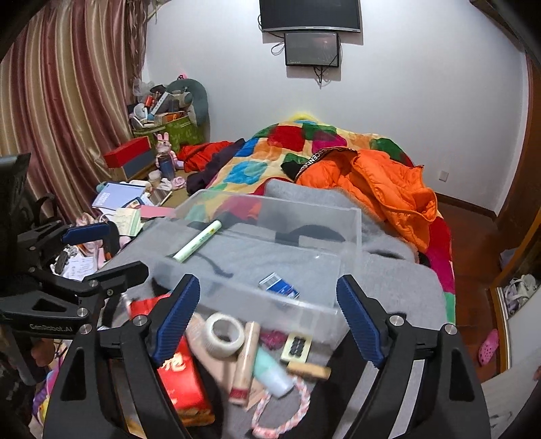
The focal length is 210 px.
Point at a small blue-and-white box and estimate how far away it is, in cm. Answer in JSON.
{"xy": [279, 285], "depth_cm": 25.1}
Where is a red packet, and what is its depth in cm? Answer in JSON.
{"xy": [183, 382], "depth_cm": 13.2}
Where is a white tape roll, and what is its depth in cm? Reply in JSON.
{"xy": [225, 334], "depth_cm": 17.6}
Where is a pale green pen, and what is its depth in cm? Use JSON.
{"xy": [198, 241], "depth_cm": 32.3}
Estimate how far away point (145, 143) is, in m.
1.09
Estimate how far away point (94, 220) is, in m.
0.66
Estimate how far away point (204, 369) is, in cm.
16.8
